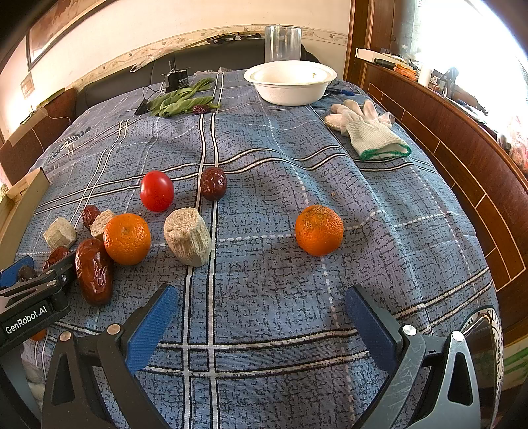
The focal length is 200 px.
greater camera distance (the orange, the tomato): the tomato
the orange grip opening: 0.029 m
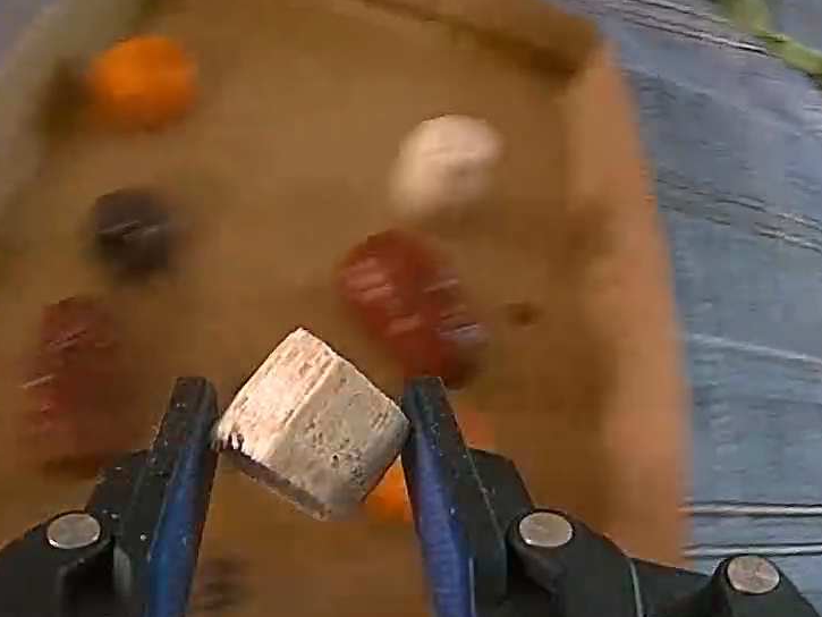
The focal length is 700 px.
greater camera distance (the cardboard box, the pale beige chunk): the cardboard box
the pale beige chunk grip opening: 0.026 m
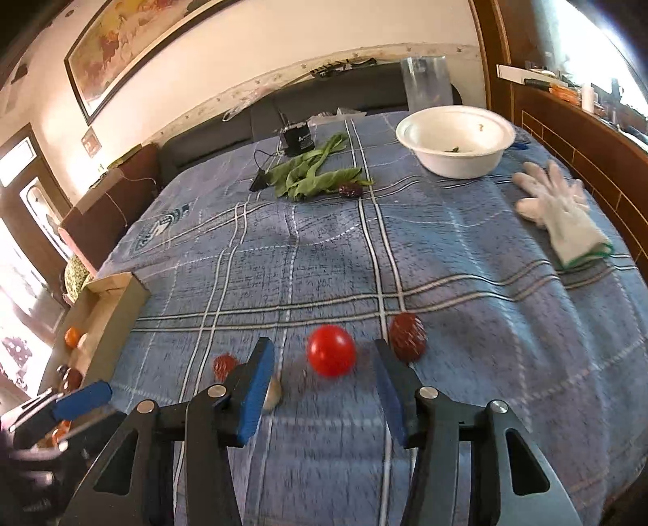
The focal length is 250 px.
greater camera distance (the bowl, the round tomato): the bowl
the round tomato grip opening: 0.028 m
